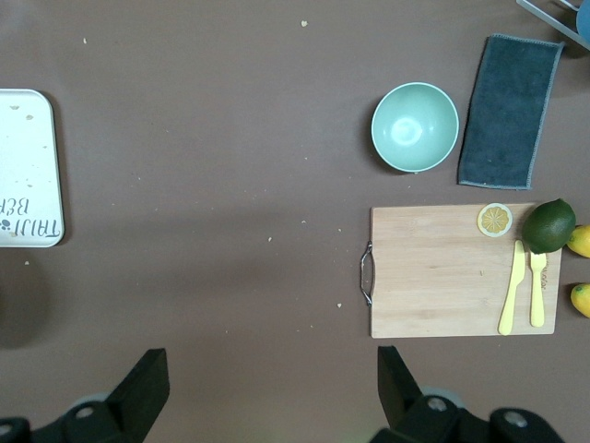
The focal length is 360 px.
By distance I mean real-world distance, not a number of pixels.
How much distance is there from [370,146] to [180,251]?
0.38 meters

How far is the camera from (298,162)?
60.4cm

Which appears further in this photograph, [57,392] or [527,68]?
[57,392]

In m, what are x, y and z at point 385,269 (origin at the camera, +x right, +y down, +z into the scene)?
(0.154, 0.082, 0.620)

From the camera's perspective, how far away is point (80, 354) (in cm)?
66.6

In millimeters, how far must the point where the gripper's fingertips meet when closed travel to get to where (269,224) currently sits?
463

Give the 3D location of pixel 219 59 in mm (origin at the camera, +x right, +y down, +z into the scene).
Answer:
(-126, -266, 579)

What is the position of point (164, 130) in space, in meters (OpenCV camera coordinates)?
(-0.223, -0.155, 0.598)

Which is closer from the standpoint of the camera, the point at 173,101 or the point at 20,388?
the point at 173,101

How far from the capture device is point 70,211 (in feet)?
2.04

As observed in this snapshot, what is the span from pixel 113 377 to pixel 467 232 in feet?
2.30

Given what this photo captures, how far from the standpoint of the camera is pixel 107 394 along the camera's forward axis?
677mm

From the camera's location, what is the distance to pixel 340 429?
68.3 cm

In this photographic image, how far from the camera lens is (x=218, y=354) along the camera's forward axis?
0.66m

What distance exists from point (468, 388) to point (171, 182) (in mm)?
661

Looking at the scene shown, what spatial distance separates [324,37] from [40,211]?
1.867 feet

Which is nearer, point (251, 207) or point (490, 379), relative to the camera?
point (251, 207)

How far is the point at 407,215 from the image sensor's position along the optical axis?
0.60 metres

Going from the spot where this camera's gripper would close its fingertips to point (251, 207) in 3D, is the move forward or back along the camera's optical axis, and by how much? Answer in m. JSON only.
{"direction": "forward", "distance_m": 0.453}

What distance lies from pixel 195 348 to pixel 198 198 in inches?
10.97

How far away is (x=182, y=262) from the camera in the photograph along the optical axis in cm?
63.4

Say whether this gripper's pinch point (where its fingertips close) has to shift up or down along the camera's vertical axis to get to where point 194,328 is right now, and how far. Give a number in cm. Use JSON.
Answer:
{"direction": "down", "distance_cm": 13.3}

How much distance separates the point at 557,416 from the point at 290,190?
65.9 cm

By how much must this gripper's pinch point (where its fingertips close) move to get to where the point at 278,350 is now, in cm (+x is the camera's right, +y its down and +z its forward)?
(-2.3, 17.6, 49.5)

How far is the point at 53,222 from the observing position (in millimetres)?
621
